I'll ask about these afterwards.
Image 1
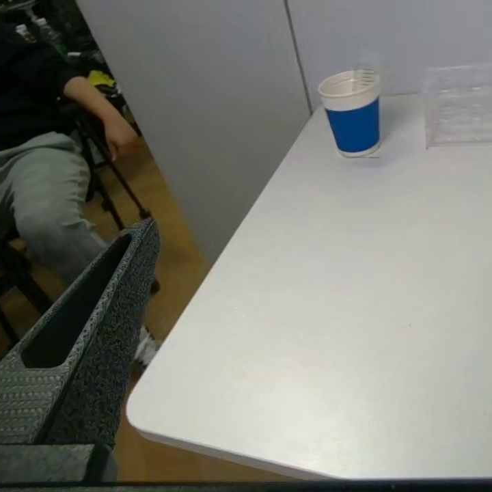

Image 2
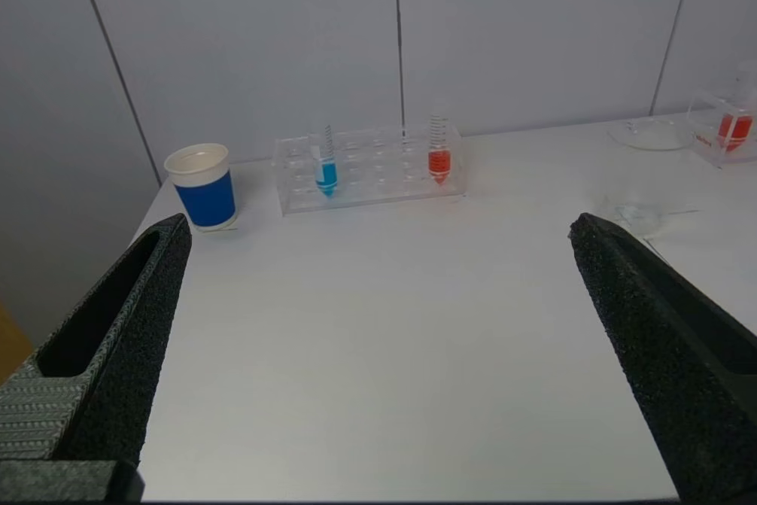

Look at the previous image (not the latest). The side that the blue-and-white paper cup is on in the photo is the right.
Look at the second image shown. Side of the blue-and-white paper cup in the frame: left.
